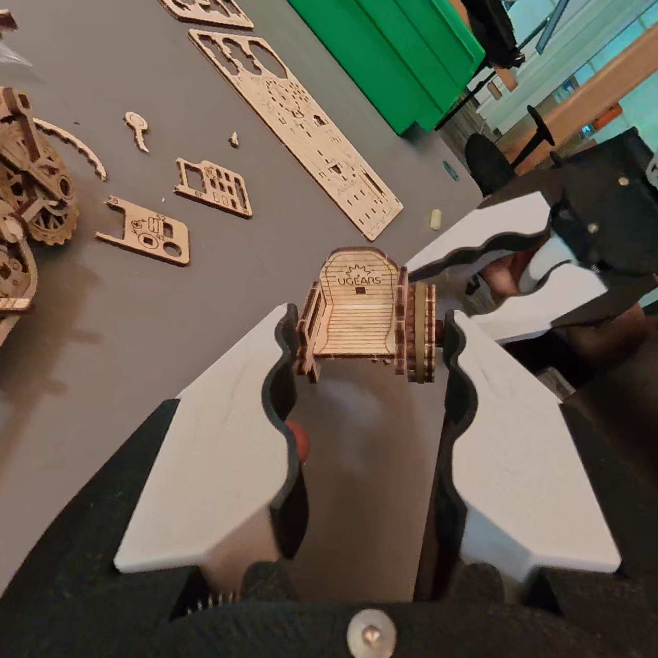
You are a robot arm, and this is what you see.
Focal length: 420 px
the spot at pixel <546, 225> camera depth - 23 cm
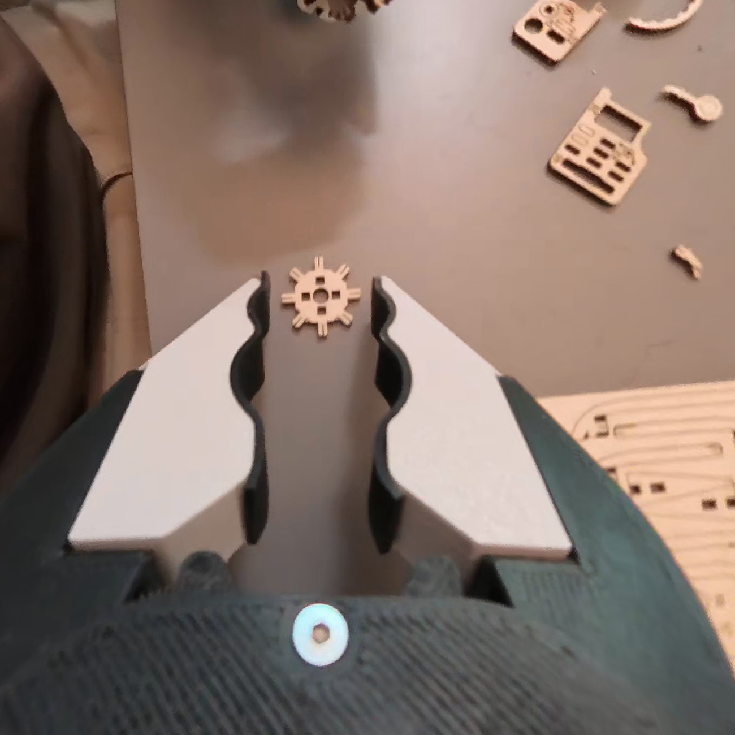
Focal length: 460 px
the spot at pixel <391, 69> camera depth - 17 cm
